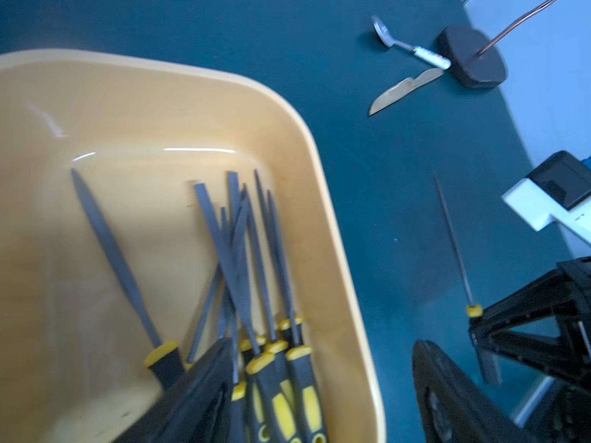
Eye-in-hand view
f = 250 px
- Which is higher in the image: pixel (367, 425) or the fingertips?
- the fingertips
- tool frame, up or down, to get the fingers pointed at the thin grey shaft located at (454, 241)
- down
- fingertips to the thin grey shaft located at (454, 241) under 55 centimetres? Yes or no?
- yes
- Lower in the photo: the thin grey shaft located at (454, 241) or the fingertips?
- the fingertips
